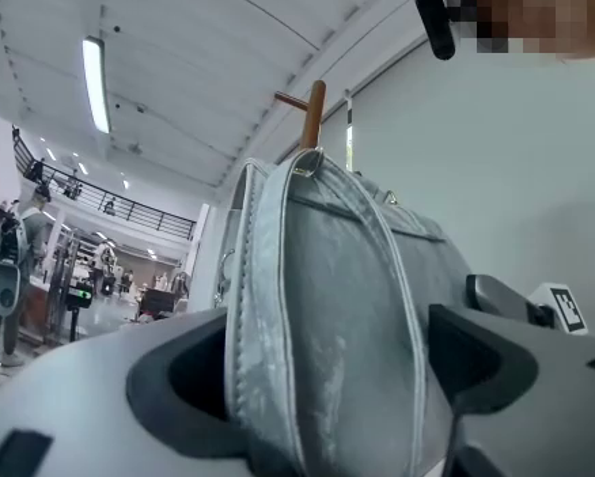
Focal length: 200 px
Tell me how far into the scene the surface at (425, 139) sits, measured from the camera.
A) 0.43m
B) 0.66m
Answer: B)
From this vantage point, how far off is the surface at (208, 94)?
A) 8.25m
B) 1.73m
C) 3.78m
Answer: B)
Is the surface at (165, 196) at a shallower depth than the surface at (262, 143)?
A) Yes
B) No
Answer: B)
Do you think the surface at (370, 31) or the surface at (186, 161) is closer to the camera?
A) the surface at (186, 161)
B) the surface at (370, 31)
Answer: B)
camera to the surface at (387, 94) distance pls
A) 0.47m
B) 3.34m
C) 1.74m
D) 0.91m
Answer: D)
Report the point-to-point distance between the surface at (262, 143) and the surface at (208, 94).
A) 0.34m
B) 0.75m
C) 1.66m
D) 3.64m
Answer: B)
